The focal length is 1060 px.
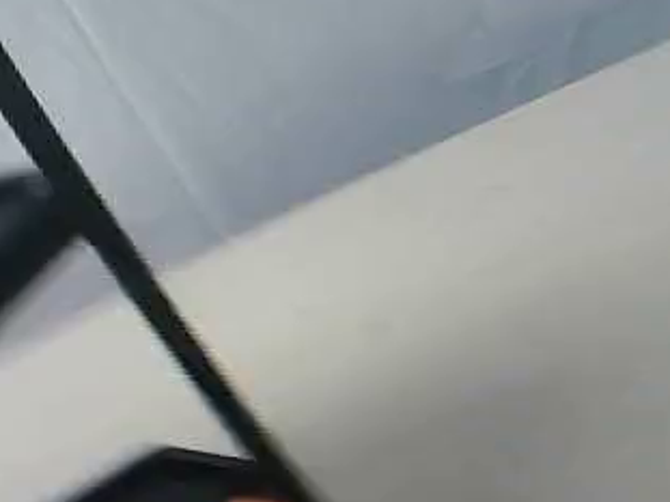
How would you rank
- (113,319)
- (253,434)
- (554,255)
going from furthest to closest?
(113,319) → (554,255) → (253,434)

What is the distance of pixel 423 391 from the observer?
0.486 m

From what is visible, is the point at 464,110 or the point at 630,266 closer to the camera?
the point at 630,266

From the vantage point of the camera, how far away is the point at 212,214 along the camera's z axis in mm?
811

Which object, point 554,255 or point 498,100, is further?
point 498,100

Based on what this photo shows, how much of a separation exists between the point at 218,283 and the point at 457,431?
26.6 centimetres

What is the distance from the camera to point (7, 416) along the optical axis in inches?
26.00

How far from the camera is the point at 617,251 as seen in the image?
1.660 ft

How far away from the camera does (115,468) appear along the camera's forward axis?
0.547 metres

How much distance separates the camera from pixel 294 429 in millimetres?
508

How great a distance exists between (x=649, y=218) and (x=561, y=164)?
0.288 ft

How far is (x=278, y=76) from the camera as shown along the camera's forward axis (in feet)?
2.459

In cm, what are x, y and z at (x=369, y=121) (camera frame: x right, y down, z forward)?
(2.4, -9.1, 76.6)

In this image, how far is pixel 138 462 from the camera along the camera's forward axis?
1.768ft

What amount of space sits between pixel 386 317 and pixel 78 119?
0.334 meters

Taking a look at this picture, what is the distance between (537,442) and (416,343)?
0.106 metres

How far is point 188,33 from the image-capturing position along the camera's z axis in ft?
2.406

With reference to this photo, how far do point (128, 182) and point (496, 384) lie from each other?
41.8 centimetres

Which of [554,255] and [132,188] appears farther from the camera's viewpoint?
[132,188]

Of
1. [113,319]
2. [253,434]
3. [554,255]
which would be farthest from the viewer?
[113,319]

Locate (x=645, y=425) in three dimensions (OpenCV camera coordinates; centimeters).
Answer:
(11.4, 6.5, 40.7)

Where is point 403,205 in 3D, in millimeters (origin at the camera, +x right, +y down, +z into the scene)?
(41, -27, 644)

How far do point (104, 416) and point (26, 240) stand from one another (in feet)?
0.857
